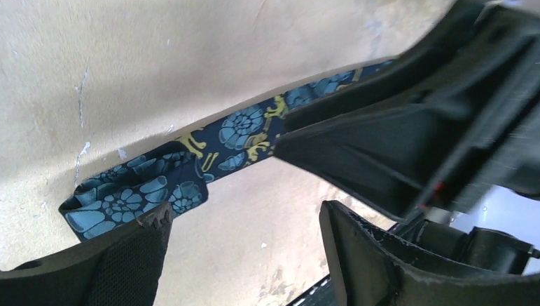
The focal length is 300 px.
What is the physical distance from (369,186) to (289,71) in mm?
144

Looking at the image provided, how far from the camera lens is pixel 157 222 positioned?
0.402 ft

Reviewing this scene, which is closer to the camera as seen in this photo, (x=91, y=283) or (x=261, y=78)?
(x=91, y=283)

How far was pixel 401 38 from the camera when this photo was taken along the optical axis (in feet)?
1.18

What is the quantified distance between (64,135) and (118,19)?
0.08m

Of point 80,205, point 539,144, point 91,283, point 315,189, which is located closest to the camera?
point 91,283

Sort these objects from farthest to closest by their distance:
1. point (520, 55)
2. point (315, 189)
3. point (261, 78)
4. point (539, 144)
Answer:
point (315, 189), point (261, 78), point (539, 144), point (520, 55)

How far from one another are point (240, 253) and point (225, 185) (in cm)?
7.3

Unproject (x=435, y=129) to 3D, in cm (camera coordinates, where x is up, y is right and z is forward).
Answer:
(1.1, 7.6, 13.9)

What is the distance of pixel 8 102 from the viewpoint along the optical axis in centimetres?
16.1

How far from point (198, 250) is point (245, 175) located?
75 mm

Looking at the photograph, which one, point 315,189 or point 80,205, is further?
point 315,189

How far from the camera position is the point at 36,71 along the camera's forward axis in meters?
0.17

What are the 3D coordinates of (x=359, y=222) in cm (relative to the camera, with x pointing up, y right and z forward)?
(-2.6, 3.4, 11.3)

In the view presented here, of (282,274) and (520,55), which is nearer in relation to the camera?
(520,55)

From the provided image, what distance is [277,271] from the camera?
32.2 centimetres

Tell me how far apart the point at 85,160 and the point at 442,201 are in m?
0.21

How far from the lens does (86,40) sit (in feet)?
0.58

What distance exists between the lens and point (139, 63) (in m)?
0.20

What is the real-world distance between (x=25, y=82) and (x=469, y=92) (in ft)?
0.72

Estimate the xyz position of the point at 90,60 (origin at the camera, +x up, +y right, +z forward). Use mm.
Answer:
(55, -108, 179)

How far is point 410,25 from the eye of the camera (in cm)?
36.2

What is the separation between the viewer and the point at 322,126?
15.5cm
